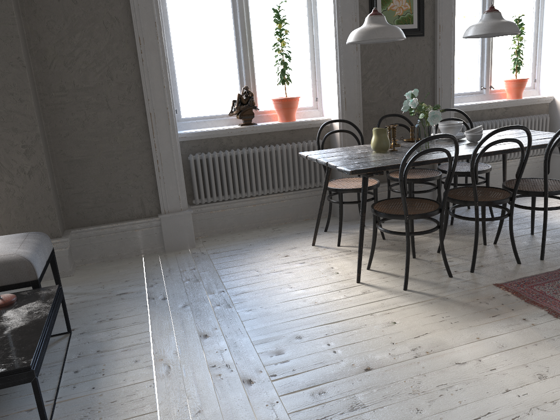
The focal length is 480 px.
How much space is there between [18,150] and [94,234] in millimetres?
800

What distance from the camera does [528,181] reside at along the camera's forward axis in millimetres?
3444

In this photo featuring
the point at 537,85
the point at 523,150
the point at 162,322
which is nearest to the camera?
the point at 162,322

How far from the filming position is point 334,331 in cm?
248

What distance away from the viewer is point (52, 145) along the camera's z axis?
3.46 metres

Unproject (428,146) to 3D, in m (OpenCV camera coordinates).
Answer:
(0.84, -0.41, 3.18)

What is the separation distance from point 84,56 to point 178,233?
145 centimetres

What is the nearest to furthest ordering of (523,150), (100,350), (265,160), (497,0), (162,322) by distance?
1. (100,350)
2. (162,322)
3. (523,150)
4. (265,160)
5. (497,0)

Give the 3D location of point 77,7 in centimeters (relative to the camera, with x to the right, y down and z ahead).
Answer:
(-153, -139, 332)

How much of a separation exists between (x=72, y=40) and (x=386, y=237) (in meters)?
2.69

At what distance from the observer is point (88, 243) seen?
367 centimetres

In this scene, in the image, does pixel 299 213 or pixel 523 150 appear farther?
pixel 299 213

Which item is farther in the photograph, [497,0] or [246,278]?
[497,0]

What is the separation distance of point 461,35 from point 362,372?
26.8 feet

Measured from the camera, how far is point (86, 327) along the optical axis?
8.89 feet

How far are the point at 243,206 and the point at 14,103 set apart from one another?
1.85m

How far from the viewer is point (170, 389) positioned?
2102mm

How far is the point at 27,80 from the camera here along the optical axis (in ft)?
10.3

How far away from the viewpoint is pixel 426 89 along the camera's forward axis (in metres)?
4.35

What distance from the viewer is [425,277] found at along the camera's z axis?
3.04m

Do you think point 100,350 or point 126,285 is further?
point 126,285

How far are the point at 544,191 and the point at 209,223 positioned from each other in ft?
8.51

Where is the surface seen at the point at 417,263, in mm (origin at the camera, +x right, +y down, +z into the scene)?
(787, 363, 3268)
